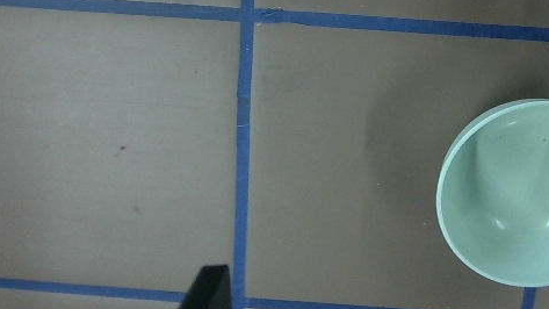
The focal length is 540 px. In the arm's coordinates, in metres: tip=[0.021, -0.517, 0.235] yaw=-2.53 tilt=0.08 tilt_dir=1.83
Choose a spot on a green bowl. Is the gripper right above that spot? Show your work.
Green bowl: pixel (539, 188)
Where the gripper would land: (377, 94)
Offset right in the image ≈ 0.122 m
Offset up in the image ≈ -0.076 m
Image right, in the arm's axes = (cos(yaw), sin(yaw)) = (cos(-2.53), sin(-2.53)) = (-0.819, -0.574)
Image up, in the arm's axes = (-sin(yaw), cos(yaw)) = (0.574, -0.819)
Move = offset right · image right + offset up · image up = 0.122 · (-0.819, -0.574) + (-0.076) · (0.574, -0.819) = (-0.144, -0.008) m
Goal = tip + move = (0.021, -0.517) + (-0.144, -0.008) = (-0.123, -0.525) m
Length of the move = √((-0.144)² + (-0.008)²) = 0.144 m
Lined up (within 0.02 m)? 0.144 ≥ 0.02, so no
